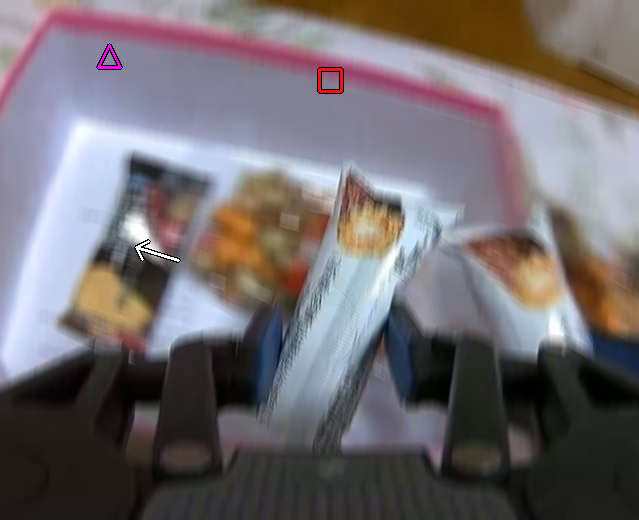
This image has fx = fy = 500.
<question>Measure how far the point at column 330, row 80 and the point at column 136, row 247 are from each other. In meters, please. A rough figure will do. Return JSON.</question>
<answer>{"answer_m": 0.15}</answer>
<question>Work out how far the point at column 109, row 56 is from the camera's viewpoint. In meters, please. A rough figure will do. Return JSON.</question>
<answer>{"answer_m": 0.25}</answer>
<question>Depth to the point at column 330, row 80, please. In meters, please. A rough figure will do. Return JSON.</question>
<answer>{"answer_m": 0.26}</answer>
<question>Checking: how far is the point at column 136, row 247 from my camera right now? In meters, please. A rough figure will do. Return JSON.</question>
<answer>{"answer_m": 0.29}</answer>
